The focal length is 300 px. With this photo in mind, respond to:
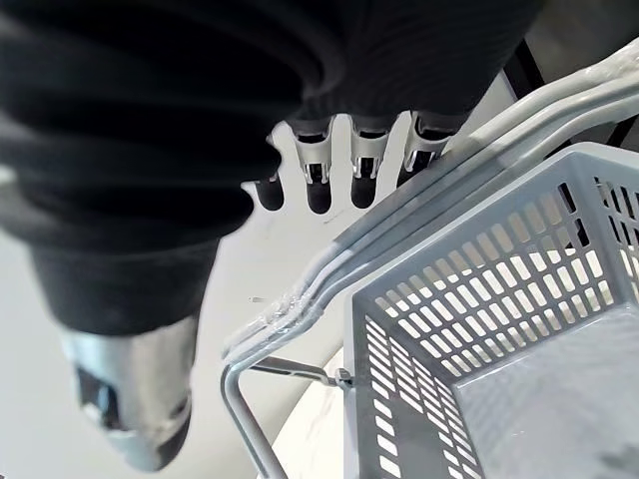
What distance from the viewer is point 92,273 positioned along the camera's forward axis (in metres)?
0.056

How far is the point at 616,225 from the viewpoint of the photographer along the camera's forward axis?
23.6 cm

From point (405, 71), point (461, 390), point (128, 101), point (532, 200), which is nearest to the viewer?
point (128, 101)

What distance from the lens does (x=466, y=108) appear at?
0.086m

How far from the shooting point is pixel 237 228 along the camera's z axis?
0.070 metres

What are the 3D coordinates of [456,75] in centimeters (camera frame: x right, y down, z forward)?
(3.5, -4.3, 7.3)

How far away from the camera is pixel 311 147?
143 mm

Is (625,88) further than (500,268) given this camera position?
No

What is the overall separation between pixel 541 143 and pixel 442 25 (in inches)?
2.41

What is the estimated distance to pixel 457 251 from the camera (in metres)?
0.255

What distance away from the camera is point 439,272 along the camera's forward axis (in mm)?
265

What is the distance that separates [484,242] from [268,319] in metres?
0.189

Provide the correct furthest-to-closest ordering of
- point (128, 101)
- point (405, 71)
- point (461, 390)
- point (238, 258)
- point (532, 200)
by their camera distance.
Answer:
1. point (238, 258)
2. point (461, 390)
3. point (532, 200)
4. point (405, 71)
5. point (128, 101)

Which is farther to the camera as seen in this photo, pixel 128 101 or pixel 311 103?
pixel 311 103

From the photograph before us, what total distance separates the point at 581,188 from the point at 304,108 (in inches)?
9.76

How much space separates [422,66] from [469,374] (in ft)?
1.104

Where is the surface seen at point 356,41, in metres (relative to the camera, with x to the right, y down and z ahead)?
(0.009, -0.044, 0.063)

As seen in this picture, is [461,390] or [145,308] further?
[461,390]

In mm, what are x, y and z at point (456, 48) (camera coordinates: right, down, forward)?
(31, -44, 66)

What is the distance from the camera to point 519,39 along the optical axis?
0.230 ft

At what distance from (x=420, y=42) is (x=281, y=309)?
124mm

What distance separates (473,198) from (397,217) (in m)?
0.028

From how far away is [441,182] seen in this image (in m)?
0.115
